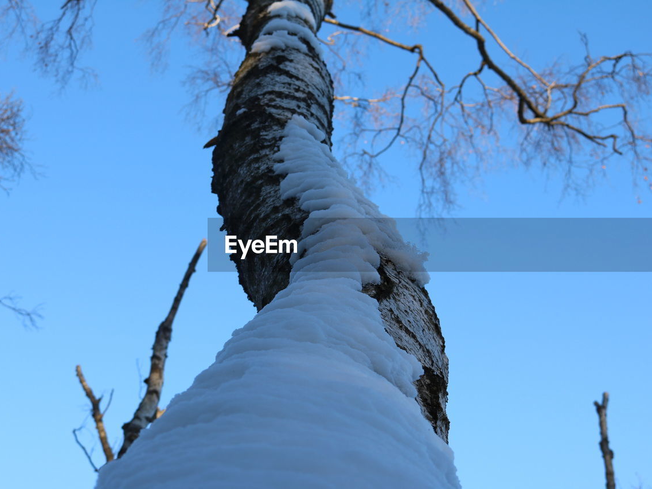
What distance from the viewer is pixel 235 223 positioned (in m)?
1.45

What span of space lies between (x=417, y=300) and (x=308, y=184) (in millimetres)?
399

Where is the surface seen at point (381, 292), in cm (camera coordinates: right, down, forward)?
(11, 10, 101)

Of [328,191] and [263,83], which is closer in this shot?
[328,191]

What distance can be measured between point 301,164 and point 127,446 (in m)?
2.01

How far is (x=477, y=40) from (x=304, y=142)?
232 cm

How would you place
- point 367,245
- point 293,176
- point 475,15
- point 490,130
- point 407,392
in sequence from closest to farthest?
point 407,392 → point 367,245 → point 293,176 → point 475,15 → point 490,130

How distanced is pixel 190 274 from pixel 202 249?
21cm

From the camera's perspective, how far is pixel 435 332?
1095 mm

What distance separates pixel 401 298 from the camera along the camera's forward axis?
1.05 metres

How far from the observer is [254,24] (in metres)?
2.38

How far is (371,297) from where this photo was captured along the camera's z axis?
3.20ft

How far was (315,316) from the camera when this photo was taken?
813mm

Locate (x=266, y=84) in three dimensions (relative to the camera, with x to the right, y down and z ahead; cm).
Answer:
(-21, -56, 179)

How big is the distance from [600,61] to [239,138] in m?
3.28

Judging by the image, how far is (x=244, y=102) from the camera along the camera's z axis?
5.73 feet

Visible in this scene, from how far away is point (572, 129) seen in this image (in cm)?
371

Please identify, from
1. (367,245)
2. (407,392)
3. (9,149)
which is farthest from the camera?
(9,149)

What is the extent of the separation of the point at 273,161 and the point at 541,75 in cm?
334

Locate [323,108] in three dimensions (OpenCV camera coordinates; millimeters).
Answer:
(-11, -515, 1930)

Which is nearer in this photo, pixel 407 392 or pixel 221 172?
pixel 407 392

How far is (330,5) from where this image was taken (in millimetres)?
3423

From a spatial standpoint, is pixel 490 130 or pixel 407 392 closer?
pixel 407 392
